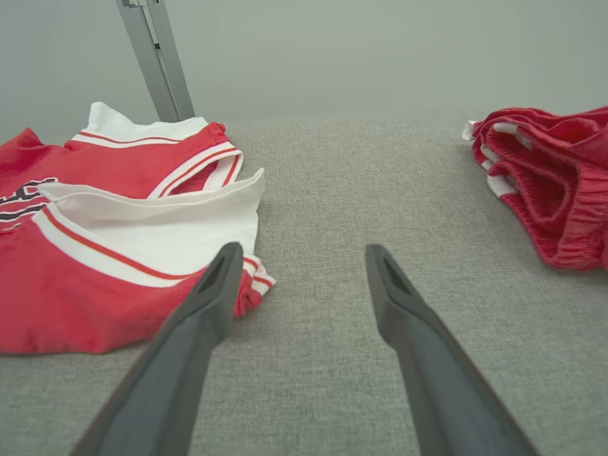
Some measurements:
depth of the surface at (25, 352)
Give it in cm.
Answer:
15.5 cm
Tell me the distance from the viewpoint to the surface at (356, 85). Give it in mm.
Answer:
622 mm
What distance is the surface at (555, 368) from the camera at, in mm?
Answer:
143 mm
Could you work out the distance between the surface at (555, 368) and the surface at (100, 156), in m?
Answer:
0.351 m
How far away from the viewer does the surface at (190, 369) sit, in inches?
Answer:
2.6 in
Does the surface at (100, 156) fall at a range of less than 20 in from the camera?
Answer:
Yep
